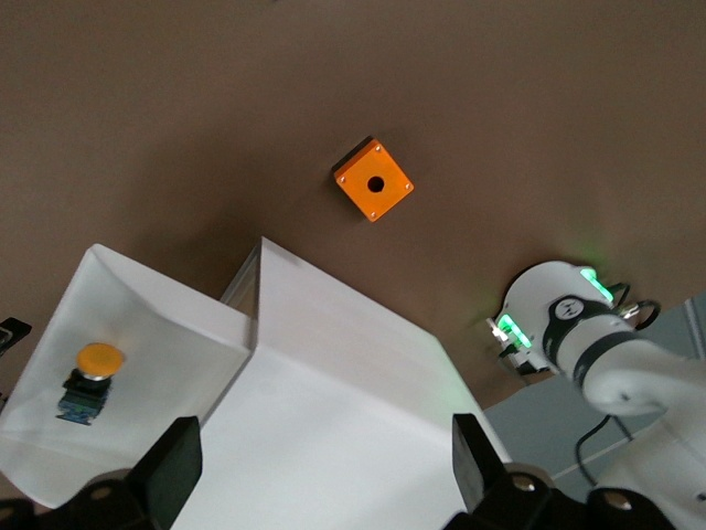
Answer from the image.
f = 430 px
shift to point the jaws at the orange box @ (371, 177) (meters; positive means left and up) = [-0.035, +0.129]
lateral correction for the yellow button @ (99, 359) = left
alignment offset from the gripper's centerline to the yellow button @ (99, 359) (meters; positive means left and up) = [+0.232, -0.057]
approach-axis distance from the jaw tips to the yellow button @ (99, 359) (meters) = 0.239
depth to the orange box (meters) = 0.551
